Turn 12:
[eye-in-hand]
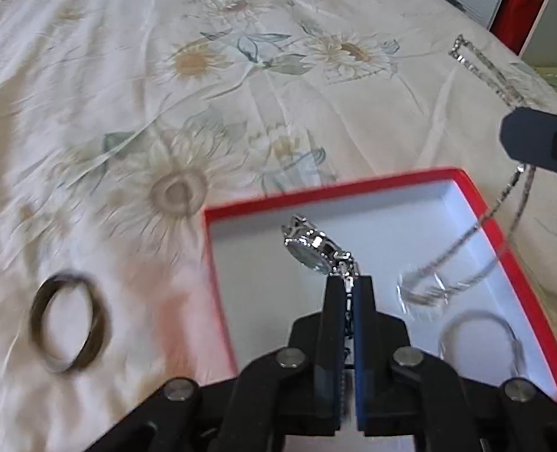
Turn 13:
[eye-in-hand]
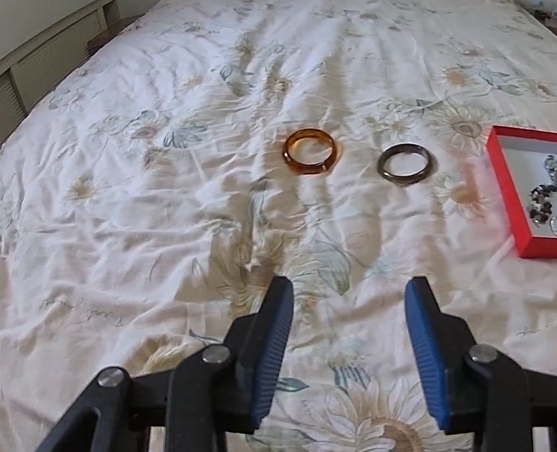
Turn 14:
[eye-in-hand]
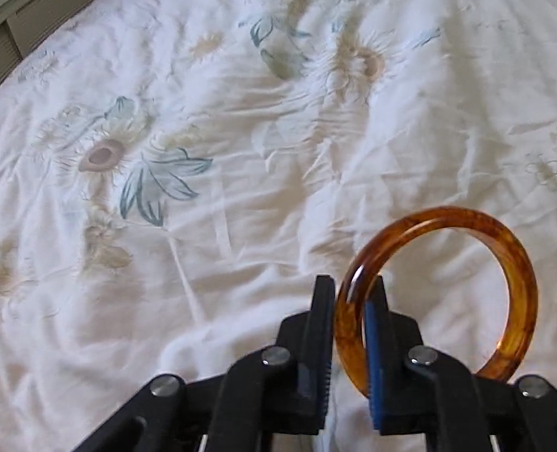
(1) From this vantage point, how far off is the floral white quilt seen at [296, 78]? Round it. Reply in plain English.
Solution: The distance from the camera to the floral white quilt seen at [296, 78] comes out to 13 inches.
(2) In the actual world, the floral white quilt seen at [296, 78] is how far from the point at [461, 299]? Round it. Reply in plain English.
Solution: A string stretched from the floral white quilt seen at [296, 78] to the point at [461, 299] would measure 10 inches.
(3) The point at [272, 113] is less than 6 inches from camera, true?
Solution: no
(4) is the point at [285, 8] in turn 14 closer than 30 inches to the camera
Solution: yes
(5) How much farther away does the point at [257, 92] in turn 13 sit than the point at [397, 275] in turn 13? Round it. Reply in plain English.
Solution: The point at [257, 92] in turn 13 is more remote from the camera than the point at [397, 275] in turn 13 by 11 inches.
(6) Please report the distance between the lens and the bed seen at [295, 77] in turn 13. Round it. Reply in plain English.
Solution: The camera sees the bed seen at [295, 77] in turn 13 at a depth of 26 inches.
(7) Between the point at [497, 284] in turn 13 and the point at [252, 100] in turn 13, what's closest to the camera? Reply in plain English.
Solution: Of the point at [497, 284] in turn 13 and the point at [252, 100] in turn 13, the lower depth value goes to the point at [497, 284] in turn 13.
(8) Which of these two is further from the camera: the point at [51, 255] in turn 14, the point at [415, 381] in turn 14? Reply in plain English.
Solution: Given the point at [51, 255] in turn 14 and the point at [415, 381] in turn 14, the farther one from the lens is the point at [51, 255] in turn 14.
